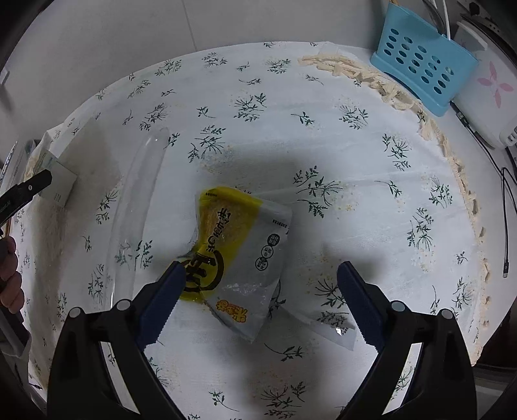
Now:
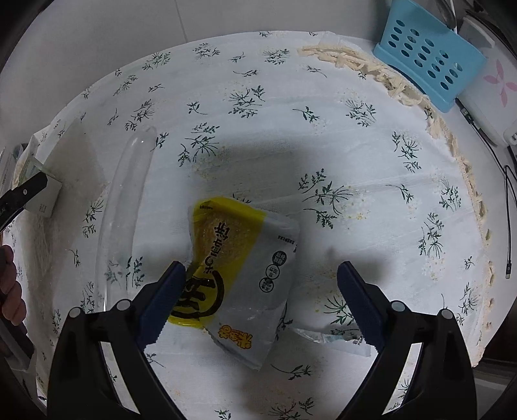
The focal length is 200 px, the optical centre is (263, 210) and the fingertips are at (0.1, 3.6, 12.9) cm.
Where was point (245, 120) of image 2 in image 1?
[248, 123]
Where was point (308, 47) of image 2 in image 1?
[308, 57]
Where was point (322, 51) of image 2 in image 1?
[321, 61]
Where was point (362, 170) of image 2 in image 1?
[353, 168]
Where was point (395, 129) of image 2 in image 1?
[386, 131]
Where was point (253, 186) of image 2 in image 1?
[253, 180]
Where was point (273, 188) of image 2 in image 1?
[271, 181]
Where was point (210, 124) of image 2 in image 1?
[217, 126]
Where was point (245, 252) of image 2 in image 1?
[244, 234]
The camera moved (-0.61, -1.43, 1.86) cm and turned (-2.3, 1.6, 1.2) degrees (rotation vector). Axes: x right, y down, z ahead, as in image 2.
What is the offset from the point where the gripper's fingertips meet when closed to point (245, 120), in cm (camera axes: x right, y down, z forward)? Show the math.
Match in image 1: (248, 123)
Lens distortion: small
With the camera's turn undone = (248, 123) rotated by (2.3, -1.6, -1.2) degrees = (240, 113)
Parallax in y = 113 - 120 = -7 px, too small to triangulate
Depth by eye ≈ 16.2 cm
Right of the camera ≈ -1.6 cm
Down from the camera ≈ -8.0 cm
Offset = (right, down, depth) - fingertips = (-1.6, -8.0, 16.2) - (0.1, 3.6, 12.9) = (-1.7, -11.6, 3.3) cm
Would the fingertips close on that exact spot? no
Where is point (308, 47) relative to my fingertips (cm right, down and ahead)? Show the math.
Match in image 1: (308, 57)
Lens distortion: too large to triangulate
Depth by eye ≈ 19.3 cm
Right of the camera ≈ 6.0 cm
Down from the camera ≈ -21.6 cm
Offset = (right, down, depth) - fingertips = (6.0, -21.6, 19.3) - (0.1, 3.6, 12.9) = (5.9, -25.2, 6.4) cm
Would the fingertips close on that exact spot? no
